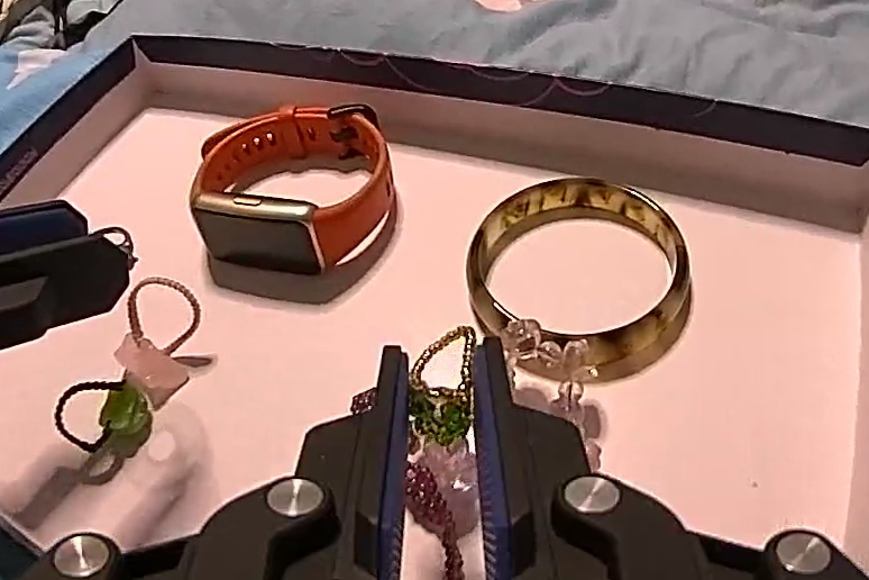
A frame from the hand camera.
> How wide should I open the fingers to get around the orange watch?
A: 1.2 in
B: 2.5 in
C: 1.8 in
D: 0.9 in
B: 2.5 in
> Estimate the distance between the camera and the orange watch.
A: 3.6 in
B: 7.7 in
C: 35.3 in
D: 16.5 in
B: 7.7 in
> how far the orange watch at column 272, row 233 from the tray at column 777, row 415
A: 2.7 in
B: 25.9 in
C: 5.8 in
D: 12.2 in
C: 5.8 in
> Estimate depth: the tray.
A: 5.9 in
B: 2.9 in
A: 5.9 in
